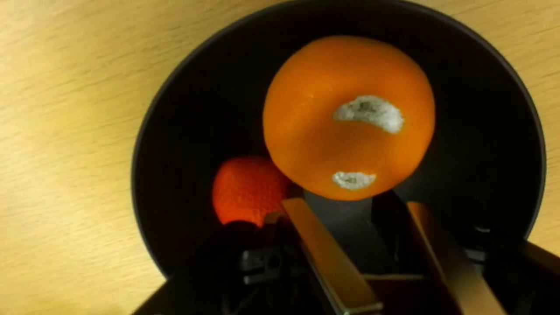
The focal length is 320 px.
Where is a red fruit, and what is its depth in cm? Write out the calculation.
Location: (245, 190)
Edge pixels: (212, 188), (287, 193)
Size in the image = sqrt((287 - 212)**2 + (193 - 188)**2) = 75 px
Actual size ~ 4.1 cm
Depth = focal length * actual size / size in the image = 320 * 4.1 / 75 = 17.5 cm
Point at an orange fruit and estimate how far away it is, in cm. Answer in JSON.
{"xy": [315, 131], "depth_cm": 12.4}
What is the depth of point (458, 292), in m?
0.08
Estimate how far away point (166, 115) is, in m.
0.14
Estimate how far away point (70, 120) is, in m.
0.20
